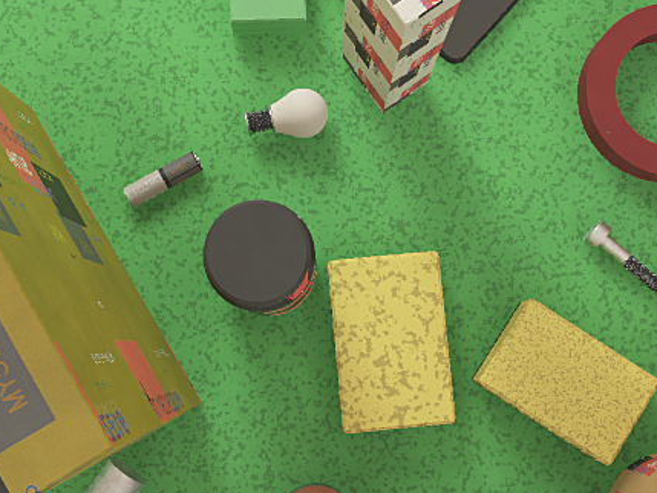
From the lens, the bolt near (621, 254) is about 649 mm away.
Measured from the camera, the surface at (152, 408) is 487 mm away.
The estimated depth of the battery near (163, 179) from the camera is 652 mm.
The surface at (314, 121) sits 643 mm from the camera.
